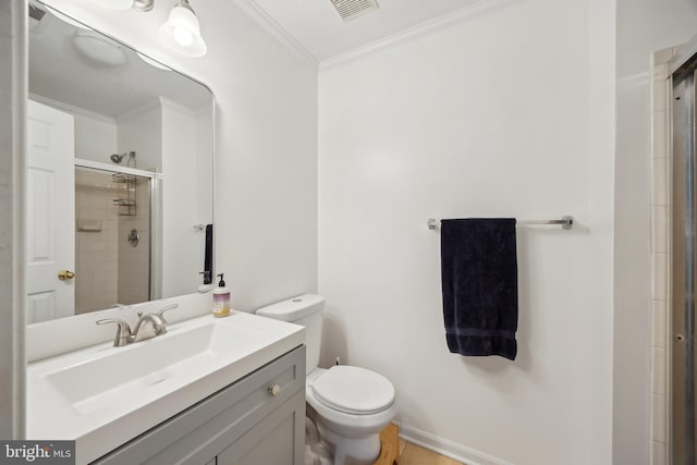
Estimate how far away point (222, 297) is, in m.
1.152
